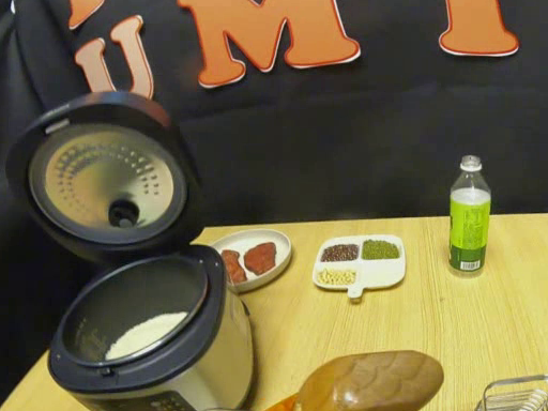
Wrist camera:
Find the distance between the spot at (330, 305) and the camera.

approximately 503 mm

Ranking the spot at (319, 121) and the spot at (219, 349) by distance from the camera, which comes out farther?

the spot at (319, 121)

Tell me by how much the spot at (224, 127) is farther from the camera than the spot at (432, 149).

approximately 134 mm

What's the depth to the spot at (127, 75)?

approximately 776 mm

What is the depth value of the spot at (290, 223)?

approximately 811 mm

